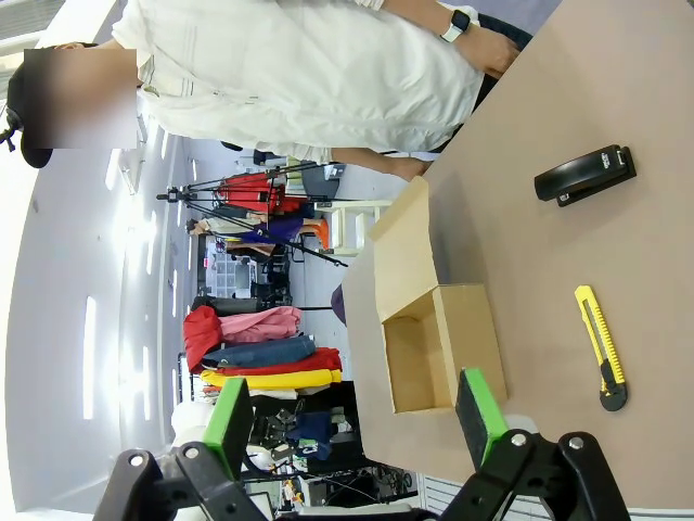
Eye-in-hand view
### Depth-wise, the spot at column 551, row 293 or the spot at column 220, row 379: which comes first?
The spot at column 551, row 293.

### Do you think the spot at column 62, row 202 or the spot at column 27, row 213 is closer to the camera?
The spot at column 27, row 213.

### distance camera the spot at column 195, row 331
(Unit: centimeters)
~213 centimeters.

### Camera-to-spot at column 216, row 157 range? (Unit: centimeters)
~523 centimeters.

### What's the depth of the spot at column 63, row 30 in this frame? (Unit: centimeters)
~203 centimeters.

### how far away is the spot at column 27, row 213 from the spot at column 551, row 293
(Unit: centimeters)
~287 centimeters.

